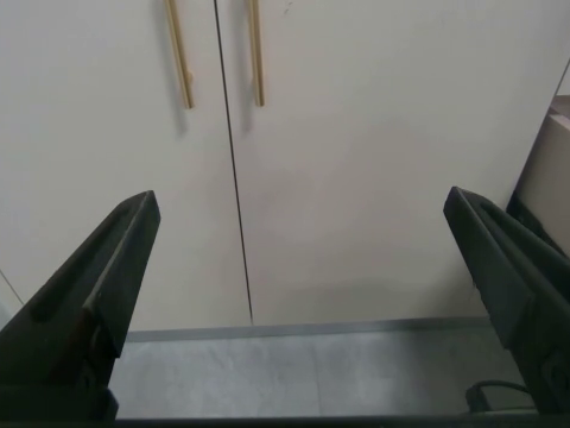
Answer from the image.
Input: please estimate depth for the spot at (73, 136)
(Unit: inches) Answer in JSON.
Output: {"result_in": 18.6}
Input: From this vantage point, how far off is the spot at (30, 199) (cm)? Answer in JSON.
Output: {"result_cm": 52.6}
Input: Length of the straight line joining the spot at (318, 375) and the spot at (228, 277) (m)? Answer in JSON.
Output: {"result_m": 0.283}
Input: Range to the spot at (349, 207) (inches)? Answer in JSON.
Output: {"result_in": 22.1}
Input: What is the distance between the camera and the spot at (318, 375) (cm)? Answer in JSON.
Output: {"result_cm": 75.2}
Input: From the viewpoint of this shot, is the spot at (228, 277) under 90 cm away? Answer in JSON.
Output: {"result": true}
